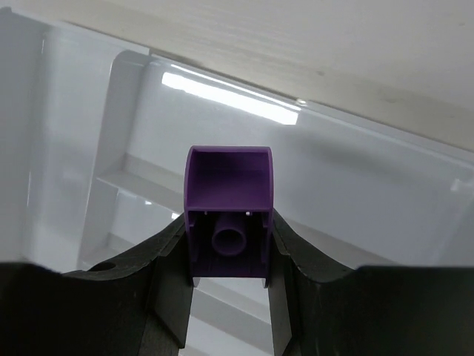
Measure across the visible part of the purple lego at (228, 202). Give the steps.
True span: about 5.2 cm
Edge pixels: (227, 276), (229, 147)
Apparent span = sqrt((229 - 227)^2 + (276 - 147)^2) = 129 px
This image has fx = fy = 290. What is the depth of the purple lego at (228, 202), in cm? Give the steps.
Distance = focal length * true span / apparent span = 290 * 5.2 / 129 = 11.7 cm
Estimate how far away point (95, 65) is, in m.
0.245
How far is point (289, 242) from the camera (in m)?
0.096
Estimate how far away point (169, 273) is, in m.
0.088
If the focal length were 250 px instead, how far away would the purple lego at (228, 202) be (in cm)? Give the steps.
Distance = focal length * true span / apparent span = 250 * 5.2 / 129 = 10.1 cm
